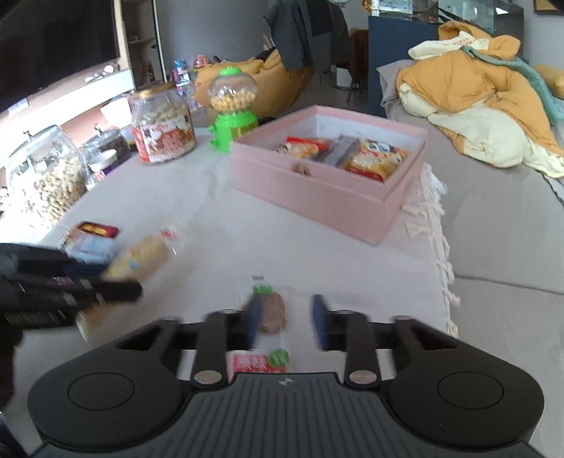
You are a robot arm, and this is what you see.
[request] Looking at this photo, what's the depth of the surface at (215, 82)? Use a full sentence.
[reply] The estimated depth of the surface at (215, 82) from the camera is 39 cm.
[request] depth of the pink box near (317, 190)
Use a full sentence.
[reply] The distance between the camera and the pink box near (317, 190) comes out to 26 cm.
[request] Less than 8 cm from the camera: is that where the wrapped brown lollipop near (272, 311) is? Return a boolean.
[reply] False
[request] Please report the distance between the lens and the surface at (299, 242). Use a full sentence.
[reply] Along the camera's viewing axis, the surface at (299, 242) is 26 cm out.
